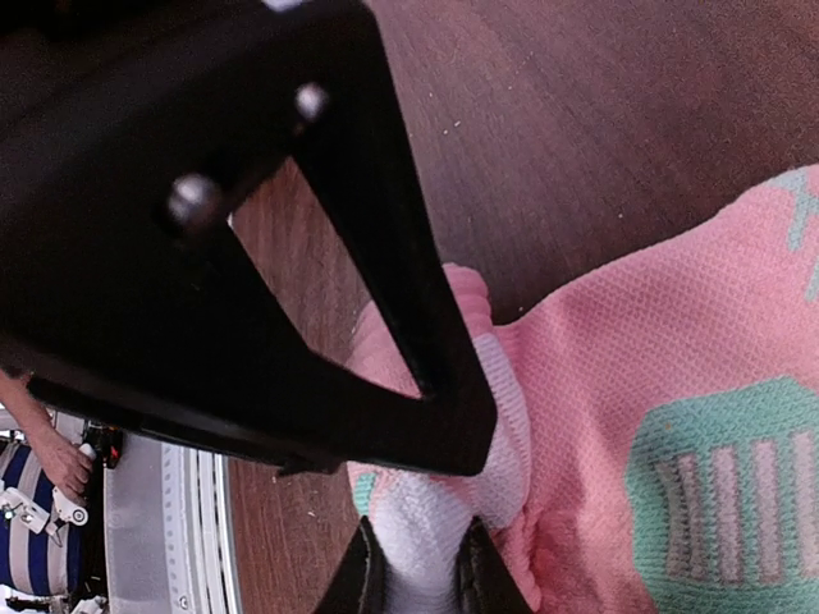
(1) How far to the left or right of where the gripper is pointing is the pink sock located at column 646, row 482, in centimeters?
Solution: 4.3 centimeters right
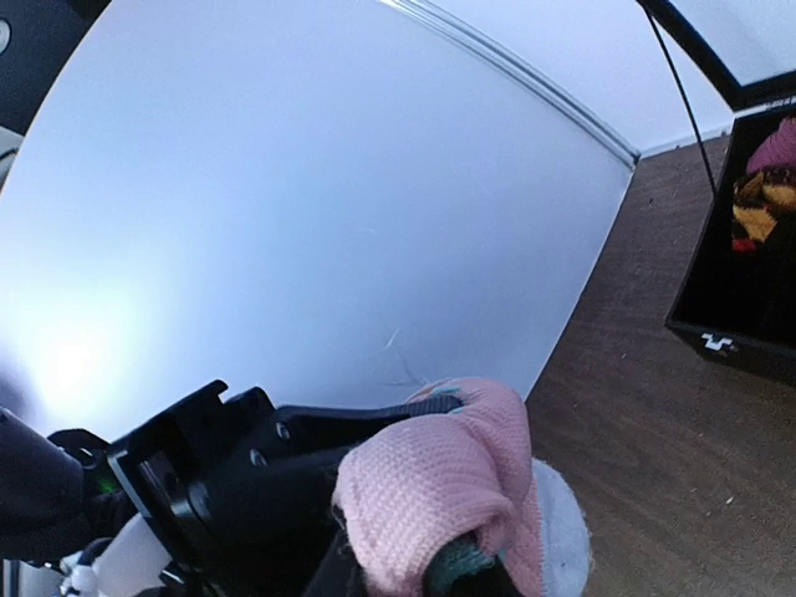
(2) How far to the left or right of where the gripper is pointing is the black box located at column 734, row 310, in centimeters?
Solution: 29.8 centimeters right
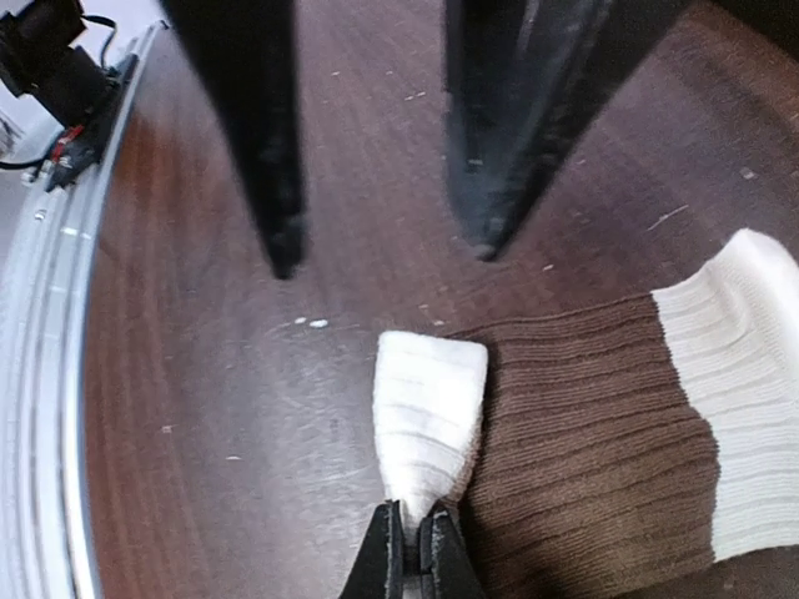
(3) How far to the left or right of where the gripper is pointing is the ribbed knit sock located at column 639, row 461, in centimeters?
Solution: 5.7 centimeters right
